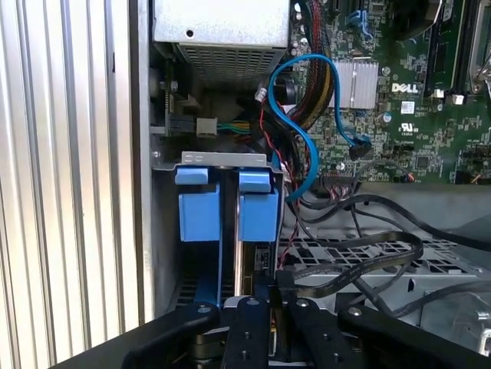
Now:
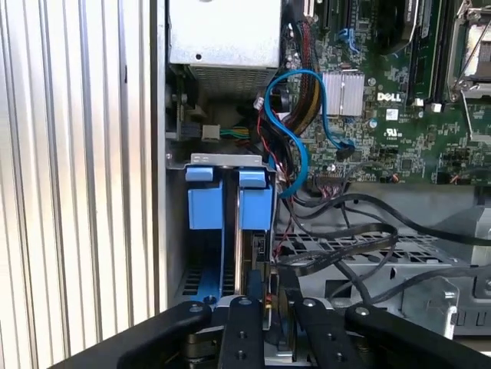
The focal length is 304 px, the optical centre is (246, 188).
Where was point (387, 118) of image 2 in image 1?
[402, 111]
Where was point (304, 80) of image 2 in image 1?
[313, 67]
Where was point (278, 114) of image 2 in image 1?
[283, 107]
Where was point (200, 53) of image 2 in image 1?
[192, 29]
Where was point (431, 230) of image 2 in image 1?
[449, 234]
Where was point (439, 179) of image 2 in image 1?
[458, 179]
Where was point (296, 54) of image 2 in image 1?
[303, 40]
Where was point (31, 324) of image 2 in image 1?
[12, 335]
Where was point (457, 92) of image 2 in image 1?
[480, 83]
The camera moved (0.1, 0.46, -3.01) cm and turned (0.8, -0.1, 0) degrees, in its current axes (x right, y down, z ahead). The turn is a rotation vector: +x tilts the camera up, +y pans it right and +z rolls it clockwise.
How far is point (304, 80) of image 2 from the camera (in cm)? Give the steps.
In image 1: (313, 67)
Lens distortion: small
With the camera's turn undone = (313, 67) rotated by (-0.8, 0.1, 0) degrees = (313, 72)
Shift in x = 313 − 304 = 9 px, too small to triangulate
Depth by eye ≈ 25.0 cm
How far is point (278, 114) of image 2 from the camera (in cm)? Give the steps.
In image 1: (283, 107)
Lens distortion: small
With the camera's turn undone = (283, 107) rotated by (-0.8, 0.1, 0) degrees = (283, 112)
Shift in x = 283 − 278 = 5 px, too small to triangulate
Depth by eye ≈ 28.8 cm
